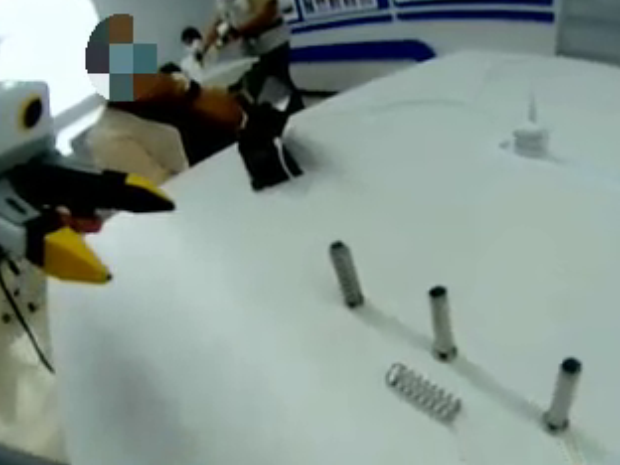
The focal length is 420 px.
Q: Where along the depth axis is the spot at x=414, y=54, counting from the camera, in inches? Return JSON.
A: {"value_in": 107.3}
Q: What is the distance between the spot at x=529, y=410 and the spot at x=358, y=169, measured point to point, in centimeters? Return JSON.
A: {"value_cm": 38.8}
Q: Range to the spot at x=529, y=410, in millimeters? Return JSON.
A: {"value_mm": 206}
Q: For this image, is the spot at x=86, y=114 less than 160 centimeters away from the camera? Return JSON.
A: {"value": false}
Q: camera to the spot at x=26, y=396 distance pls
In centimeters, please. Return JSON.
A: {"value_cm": 161.4}
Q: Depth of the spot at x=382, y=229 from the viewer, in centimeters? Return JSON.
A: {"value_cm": 41.0}
